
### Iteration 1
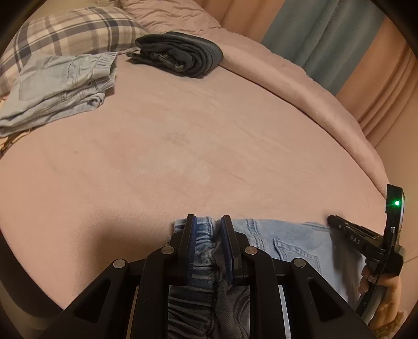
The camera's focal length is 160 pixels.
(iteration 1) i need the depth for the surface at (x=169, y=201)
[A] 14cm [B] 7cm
A

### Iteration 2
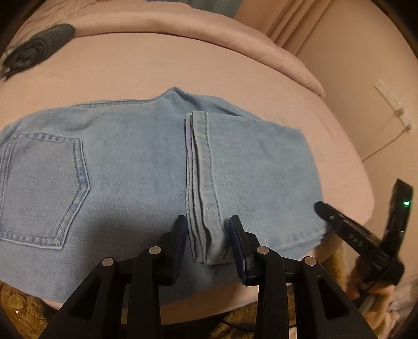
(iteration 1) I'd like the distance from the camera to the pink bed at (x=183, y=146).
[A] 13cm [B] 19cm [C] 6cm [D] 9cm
B
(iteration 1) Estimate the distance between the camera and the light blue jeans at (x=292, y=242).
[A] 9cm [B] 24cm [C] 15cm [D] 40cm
C

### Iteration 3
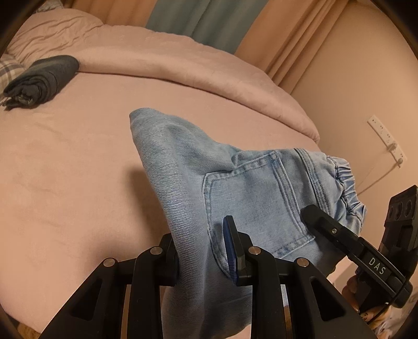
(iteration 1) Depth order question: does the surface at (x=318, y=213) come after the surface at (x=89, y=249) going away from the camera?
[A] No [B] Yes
B
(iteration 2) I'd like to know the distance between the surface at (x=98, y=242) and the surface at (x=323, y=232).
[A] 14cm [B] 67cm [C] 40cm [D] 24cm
D
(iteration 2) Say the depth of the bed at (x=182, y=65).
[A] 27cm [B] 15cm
A
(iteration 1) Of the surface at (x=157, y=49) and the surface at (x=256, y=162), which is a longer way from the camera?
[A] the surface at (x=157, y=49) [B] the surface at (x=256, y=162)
A
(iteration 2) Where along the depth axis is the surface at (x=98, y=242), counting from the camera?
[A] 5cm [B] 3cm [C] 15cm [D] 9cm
D
